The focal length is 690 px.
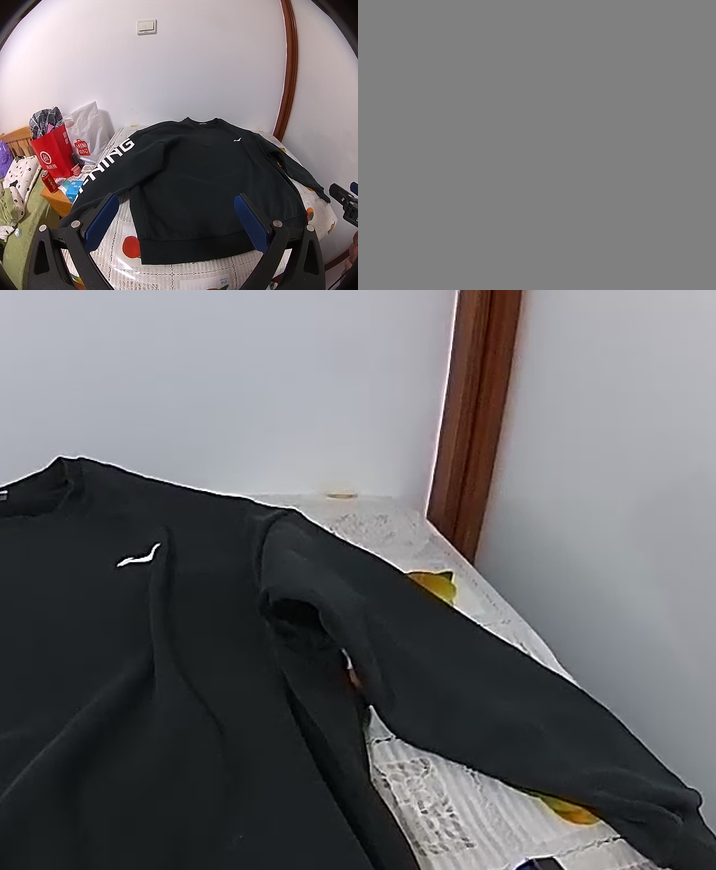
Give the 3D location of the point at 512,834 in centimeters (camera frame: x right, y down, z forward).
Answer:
(10.7, 16.3, 42.3)

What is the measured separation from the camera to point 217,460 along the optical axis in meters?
0.766

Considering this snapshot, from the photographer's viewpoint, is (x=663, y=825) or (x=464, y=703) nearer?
(x=663, y=825)

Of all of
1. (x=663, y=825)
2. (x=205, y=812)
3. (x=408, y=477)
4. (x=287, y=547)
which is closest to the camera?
(x=205, y=812)

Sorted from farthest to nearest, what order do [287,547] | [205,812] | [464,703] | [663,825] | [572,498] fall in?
[572,498] > [287,547] > [464,703] > [663,825] > [205,812]

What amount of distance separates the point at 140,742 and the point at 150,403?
43.0cm

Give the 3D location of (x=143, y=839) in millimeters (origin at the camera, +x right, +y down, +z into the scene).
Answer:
(-114, 141, 339)

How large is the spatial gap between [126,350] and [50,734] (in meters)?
0.440

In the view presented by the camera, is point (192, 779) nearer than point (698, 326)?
Yes

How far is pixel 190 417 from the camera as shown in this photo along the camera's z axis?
729 mm

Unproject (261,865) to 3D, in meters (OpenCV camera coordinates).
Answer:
(-0.047, 0.150, 0.335)

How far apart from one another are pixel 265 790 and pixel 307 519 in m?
0.375

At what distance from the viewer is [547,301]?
0.704 meters

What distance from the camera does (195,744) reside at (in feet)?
1.338

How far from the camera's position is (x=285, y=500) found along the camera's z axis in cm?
80.2

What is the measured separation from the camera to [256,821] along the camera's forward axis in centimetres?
36.0

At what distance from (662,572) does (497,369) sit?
0.320m

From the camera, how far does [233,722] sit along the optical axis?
0.432 meters

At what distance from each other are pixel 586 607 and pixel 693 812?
0.297 meters

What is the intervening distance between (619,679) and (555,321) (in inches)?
15.26

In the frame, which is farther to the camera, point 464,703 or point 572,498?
point 572,498

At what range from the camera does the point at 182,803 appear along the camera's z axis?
14.39 inches

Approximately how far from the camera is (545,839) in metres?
0.421
